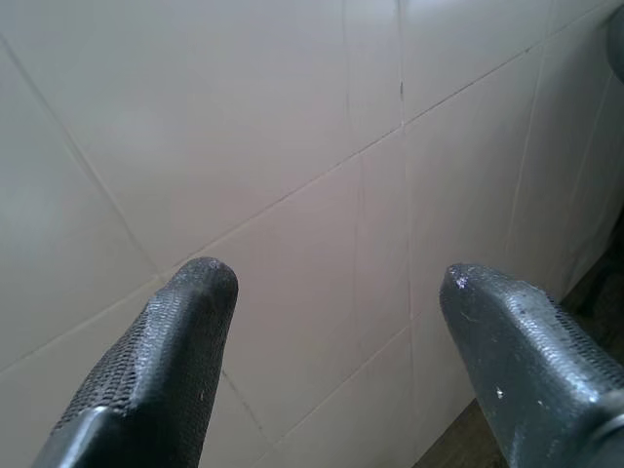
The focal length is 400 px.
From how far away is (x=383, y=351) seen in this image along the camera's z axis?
0.440 meters

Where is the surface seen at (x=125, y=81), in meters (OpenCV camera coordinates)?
(-0.081, -0.065, 0.167)

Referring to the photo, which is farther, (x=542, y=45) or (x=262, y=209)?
(x=542, y=45)

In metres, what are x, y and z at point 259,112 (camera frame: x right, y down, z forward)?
(-0.030, -0.066, 0.215)

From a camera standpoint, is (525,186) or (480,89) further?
(525,186)

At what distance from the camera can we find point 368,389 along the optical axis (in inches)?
18.12

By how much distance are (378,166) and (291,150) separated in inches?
3.33

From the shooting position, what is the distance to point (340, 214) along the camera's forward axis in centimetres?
29.4

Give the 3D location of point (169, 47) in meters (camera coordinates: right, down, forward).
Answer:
(-0.064, -0.082, 0.172)

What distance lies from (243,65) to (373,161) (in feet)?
0.417

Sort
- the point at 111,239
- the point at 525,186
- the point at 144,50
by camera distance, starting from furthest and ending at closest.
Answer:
the point at 525,186 → the point at 111,239 → the point at 144,50

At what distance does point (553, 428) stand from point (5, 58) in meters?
0.192

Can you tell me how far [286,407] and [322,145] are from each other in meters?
0.247

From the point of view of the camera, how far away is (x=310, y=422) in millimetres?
409

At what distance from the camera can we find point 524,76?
0.367 meters

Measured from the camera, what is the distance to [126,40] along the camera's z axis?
161 mm

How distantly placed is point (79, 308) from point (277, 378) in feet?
0.599

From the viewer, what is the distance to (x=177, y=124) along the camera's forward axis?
7.47 inches

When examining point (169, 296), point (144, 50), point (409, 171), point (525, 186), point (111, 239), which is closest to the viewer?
point (169, 296)

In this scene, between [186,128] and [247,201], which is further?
[247,201]

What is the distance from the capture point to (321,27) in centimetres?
21.5

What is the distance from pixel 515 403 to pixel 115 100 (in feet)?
0.587

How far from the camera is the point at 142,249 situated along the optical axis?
208mm
